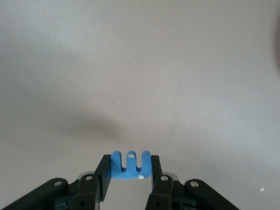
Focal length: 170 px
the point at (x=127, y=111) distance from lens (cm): 23
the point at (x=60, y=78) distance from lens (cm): 21
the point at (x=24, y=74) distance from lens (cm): 21
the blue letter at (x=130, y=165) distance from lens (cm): 15
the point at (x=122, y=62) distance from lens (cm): 22
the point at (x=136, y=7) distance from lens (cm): 21
